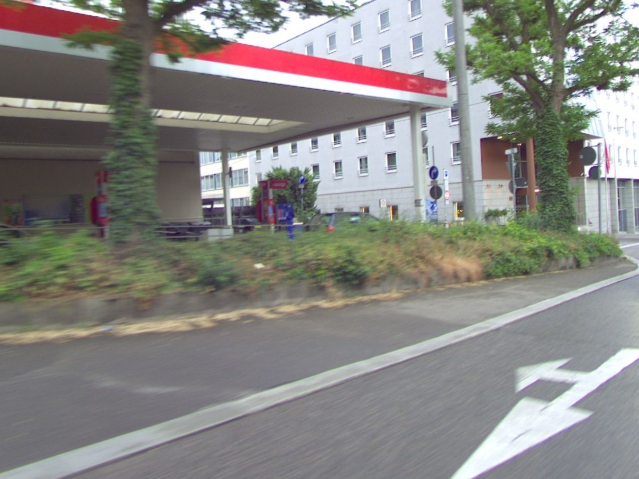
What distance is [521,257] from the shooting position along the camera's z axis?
1311 cm

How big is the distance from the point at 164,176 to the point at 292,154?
83.7 ft

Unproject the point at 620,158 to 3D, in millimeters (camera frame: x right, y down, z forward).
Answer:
(26874, -7134, 50002)

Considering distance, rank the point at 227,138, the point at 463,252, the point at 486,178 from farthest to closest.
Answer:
the point at 486,178 → the point at 227,138 → the point at 463,252

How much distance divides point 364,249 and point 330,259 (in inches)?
31.9

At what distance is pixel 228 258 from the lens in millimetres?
7966

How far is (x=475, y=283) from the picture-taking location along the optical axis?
11.4m

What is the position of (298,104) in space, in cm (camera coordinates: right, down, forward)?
(-82, -485, 1938)

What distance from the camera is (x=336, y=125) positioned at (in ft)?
82.5

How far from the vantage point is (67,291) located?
6436 millimetres

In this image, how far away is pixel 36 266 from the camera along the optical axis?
245 inches

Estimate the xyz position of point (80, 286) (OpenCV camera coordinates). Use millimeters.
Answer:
(-3019, 575, 6401)

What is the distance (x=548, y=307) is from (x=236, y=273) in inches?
200

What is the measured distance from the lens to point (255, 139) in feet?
91.1

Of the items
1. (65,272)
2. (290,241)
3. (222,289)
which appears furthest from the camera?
(290,241)

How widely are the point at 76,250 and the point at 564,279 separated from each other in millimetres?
10519

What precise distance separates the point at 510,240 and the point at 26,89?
1401 centimetres

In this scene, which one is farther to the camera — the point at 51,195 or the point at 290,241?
the point at 51,195

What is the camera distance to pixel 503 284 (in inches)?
452

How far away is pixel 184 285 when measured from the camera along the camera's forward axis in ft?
23.6

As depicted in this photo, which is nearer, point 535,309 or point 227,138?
point 535,309

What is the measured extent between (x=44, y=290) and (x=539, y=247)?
11.7 meters

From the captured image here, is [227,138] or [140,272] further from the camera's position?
[227,138]
